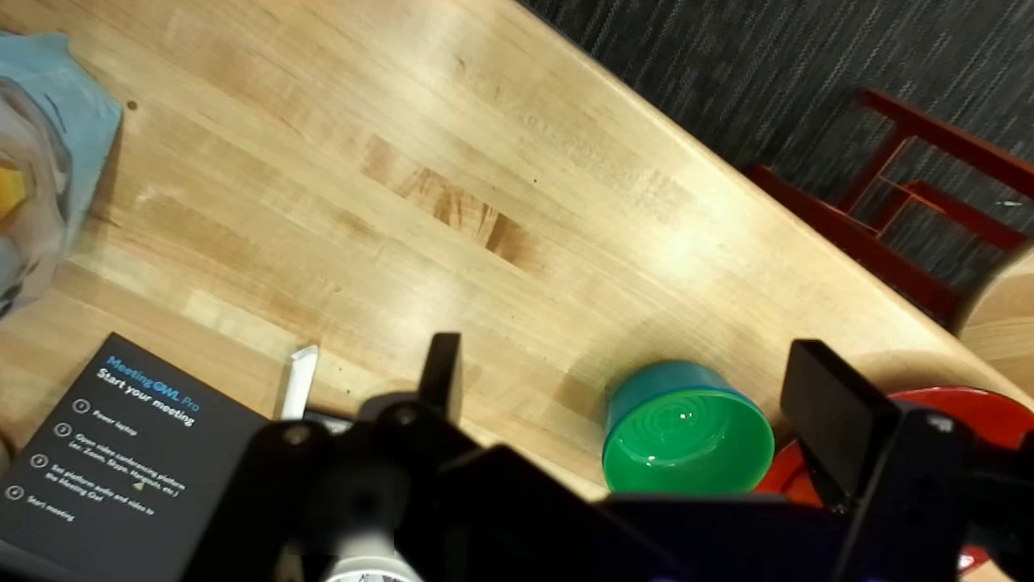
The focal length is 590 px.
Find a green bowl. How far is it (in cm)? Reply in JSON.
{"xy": [687, 445], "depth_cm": 46.7}
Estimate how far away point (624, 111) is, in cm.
35.1
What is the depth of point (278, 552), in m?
0.079
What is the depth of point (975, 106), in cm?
134.0
